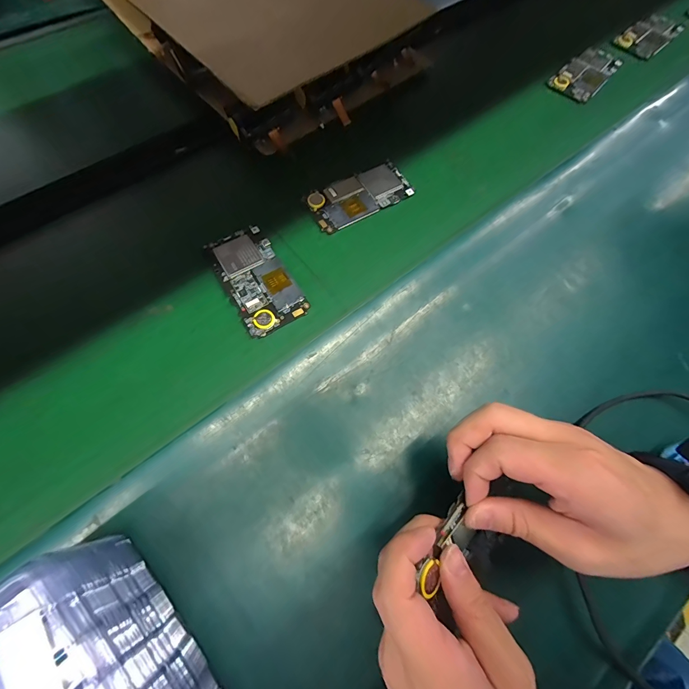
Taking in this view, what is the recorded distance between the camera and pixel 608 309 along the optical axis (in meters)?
0.369

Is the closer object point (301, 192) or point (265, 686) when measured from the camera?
point (265, 686)

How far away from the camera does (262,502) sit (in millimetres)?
280

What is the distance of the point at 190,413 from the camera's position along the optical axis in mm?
307

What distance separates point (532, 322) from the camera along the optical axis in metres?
0.355

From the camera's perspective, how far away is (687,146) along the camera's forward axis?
452 mm

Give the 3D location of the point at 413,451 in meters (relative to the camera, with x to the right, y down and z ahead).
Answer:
(0.061, 0.094, 0.302)

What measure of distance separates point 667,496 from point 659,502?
12 mm

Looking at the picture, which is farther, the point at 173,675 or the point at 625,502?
the point at 173,675

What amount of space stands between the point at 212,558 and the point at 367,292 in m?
0.266

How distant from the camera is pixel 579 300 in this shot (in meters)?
0.367

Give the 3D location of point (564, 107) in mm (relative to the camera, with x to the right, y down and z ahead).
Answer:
(318, -343, 494)

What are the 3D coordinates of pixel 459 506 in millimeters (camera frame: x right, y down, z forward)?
(73, 103, 217)

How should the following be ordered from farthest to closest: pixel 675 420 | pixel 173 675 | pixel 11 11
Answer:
pixel 11 11 > pixel 675 420 > pixel 173 675

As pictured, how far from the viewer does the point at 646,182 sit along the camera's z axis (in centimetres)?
42.8

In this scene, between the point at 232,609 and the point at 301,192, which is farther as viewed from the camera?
the point at 301,192

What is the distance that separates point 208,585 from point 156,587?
1.40 inches

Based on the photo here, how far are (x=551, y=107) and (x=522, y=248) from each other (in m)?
0.288

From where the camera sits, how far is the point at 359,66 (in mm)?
444

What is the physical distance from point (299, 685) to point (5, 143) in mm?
704

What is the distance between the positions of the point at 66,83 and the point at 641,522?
2.783 feet

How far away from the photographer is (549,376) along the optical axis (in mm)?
340

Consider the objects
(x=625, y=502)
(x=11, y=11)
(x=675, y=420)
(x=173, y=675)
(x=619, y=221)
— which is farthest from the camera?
(x=11, y=11)
